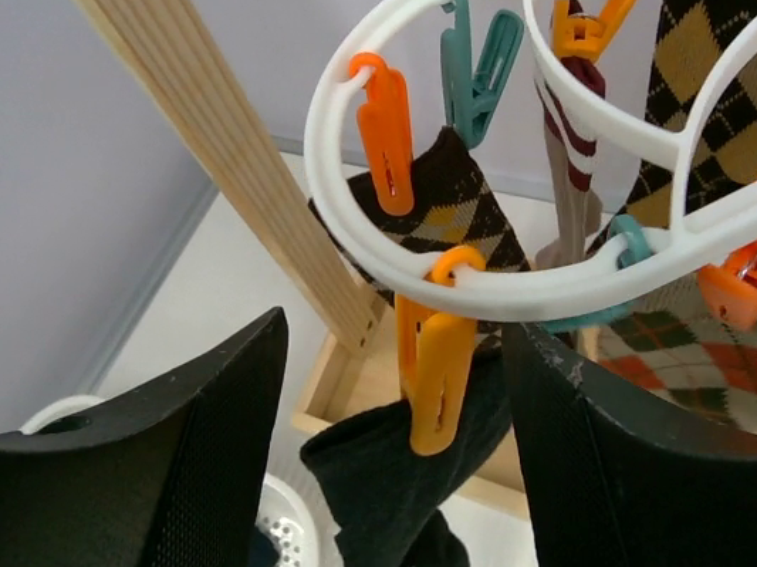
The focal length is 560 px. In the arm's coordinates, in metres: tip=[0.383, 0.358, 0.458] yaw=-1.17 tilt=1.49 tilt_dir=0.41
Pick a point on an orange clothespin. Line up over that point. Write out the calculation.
Orange clothespin: at (385, 127)
Spot straight below the gripper: (491, 537)
Gap right in the image ≈ -0.001 m
Gap up in the image ≈ 0.062 m
Image right, in the arm's axes = (cos(yaw), sin(yaw)) = (cos(-1.17), sin(-1.17)) = (0.390, -0.921)
Image up, in the arm's axes = (-sin(yaw), cos(yaw)) = (0.921, 0.390)
Move = gap right × image right + gap up × image up = -0.001 × (0.390, -0.921) + 0.062 × (0.921, 0.390) = (0.057, 0.025) m
New position = tip + move = (0.383, 0.358) + (0.057, 0.025) = (0.440, 0.383) m
Length of the move = √(0.057² + 0.025²) = 0.062 m
Lined up before the move (within 0.02 m)? 0.062 ≥ 0.02, so no
